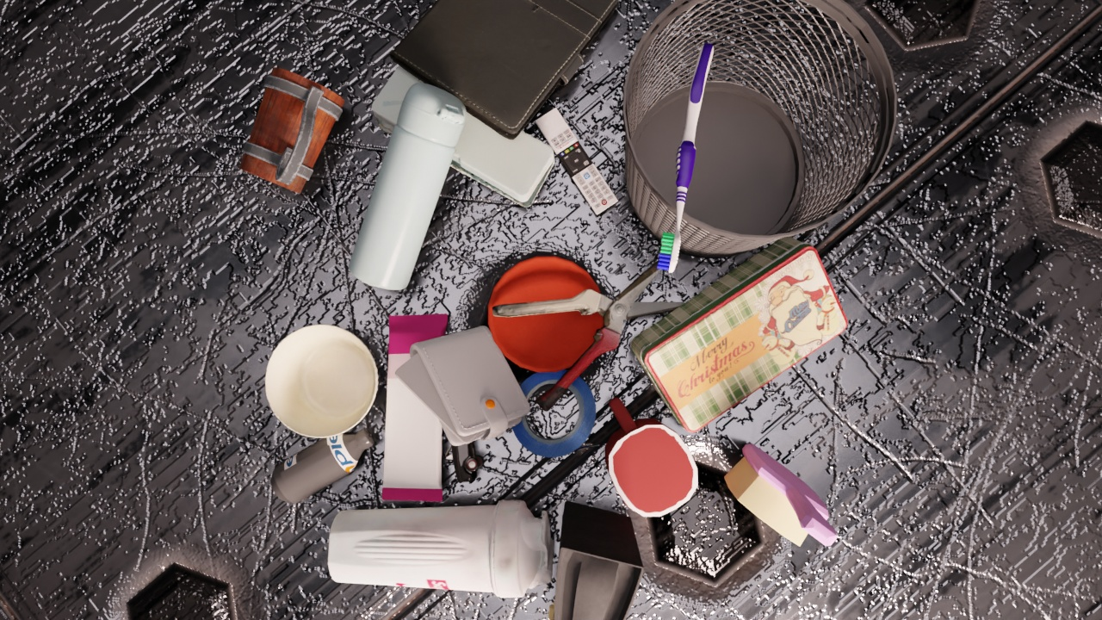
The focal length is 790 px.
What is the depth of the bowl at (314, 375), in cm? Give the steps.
Opposite edges: (264, 381), (378, 381)
True span: about 11.9 cm
Span in pixels = 378 - 264 = 114 px
Depth = focal length * true span / span in pixels = 790 * 11.9 / 114 = 82.5 cm
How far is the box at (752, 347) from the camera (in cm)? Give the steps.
Opposite edges: (657, 389), (826, 273)
True span: about 20.9 cm
Span in pixels = sqrt((826 - 657)^2 + (389 - 273)^2) = 205 px
Depth = focal length * true span / span in pixels = 790 * 20.9 / 205 = 80.5 cm
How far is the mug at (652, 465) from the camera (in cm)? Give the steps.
Opposite edges: (613, 398), (675, 511)
True span: about 13.0 cm
Span in pixels = sqrt((675 - 613)^2 + (511 - 398)^2) = 129 px
Depth = focal length * true span / span in pixels = 790 * 13.0 / 129 = 79.6 cm
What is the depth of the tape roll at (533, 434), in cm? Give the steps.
Opposite edges: (554, 372), (554, 457)
True span: about 9.1 cm
Span in pixels = 457 - 372 = 85 px
Depth = focal length * true span / span in pixels = 790 * 9.1 / 85 = 84.6 cm
